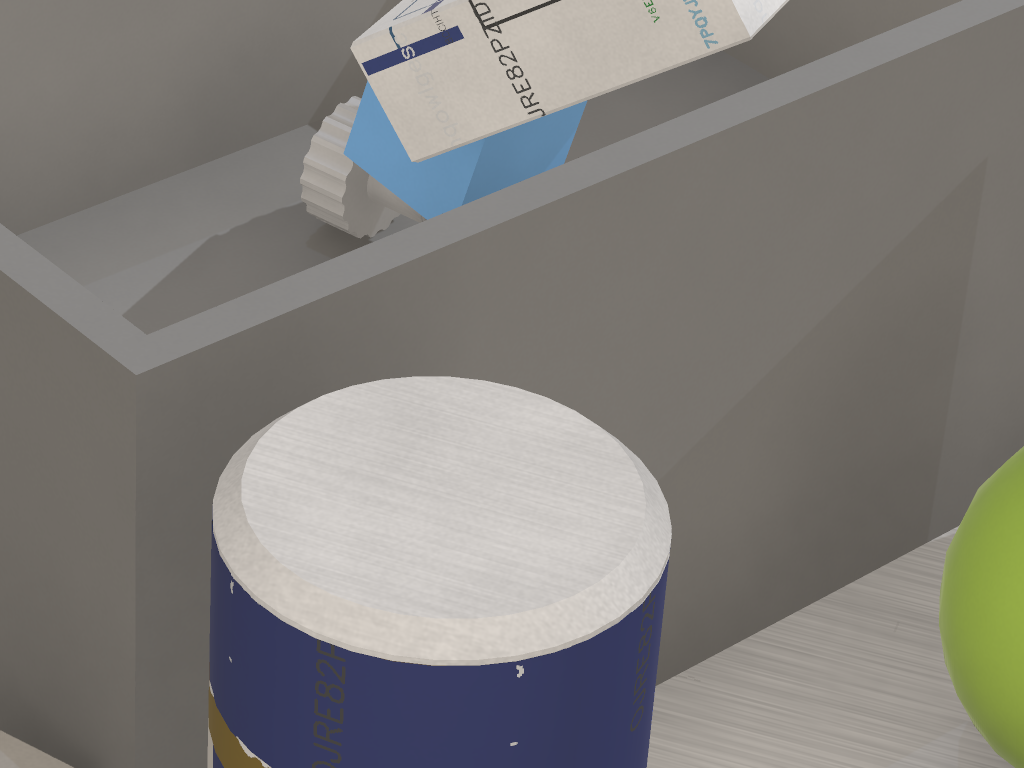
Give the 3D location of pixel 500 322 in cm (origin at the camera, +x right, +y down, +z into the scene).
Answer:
(-0.2, -1.0, 60.0)

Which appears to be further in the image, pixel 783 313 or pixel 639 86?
pixel 639 86

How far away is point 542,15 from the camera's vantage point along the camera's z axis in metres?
0.699

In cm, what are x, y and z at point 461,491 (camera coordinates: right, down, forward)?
(-0.7, 1.5, 52.5)

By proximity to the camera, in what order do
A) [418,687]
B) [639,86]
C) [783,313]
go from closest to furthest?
[418,687] → [783,313] → [639,86]

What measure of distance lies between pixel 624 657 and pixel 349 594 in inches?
1.63

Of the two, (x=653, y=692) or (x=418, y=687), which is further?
(x=653, y=692)

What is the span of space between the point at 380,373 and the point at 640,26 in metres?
0.132

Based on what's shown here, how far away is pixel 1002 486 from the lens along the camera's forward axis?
25.43 inches

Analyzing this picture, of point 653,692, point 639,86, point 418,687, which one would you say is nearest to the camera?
point 418,687

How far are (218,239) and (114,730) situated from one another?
0.220m

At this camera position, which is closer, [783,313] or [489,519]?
[489,519]

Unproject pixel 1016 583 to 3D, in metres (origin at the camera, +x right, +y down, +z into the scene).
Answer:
(0.087, 0.034, 0.631)

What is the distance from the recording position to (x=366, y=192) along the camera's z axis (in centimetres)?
78.9

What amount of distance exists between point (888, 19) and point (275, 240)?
0.149m

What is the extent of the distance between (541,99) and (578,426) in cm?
17.9

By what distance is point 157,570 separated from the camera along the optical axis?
22.51 inches

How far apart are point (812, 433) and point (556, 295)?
9.0cm

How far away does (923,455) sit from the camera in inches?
27.90

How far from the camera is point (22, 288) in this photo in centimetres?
56.5

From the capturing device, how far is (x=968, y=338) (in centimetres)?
70.0

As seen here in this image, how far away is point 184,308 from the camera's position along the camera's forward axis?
77.2cm

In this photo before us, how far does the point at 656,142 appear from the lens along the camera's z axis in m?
0.612
